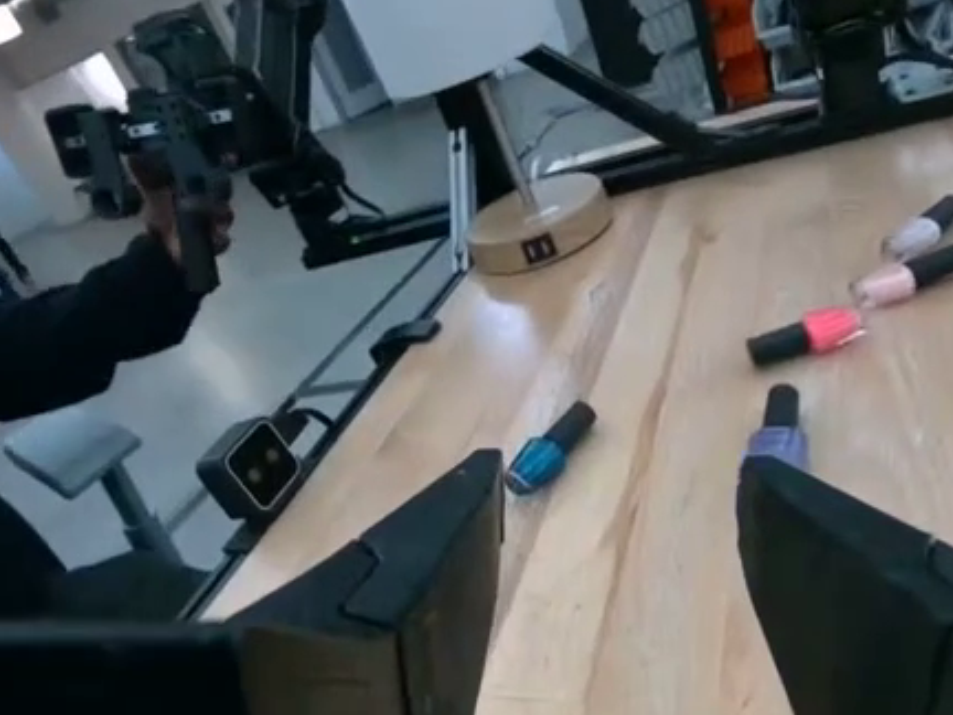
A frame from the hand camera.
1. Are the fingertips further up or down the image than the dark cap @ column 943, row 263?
In the image, the fingertips appear further down.
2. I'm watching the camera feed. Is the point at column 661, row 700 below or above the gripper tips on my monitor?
In the camera image, the point at column 661, row 700 is below the gripper tips.
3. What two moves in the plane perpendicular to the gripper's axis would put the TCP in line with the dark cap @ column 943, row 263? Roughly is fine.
It's 21 cm to the right and 3 cm down in the gripper's frame.
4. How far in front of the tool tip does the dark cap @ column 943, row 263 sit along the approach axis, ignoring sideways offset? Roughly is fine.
29 cm.
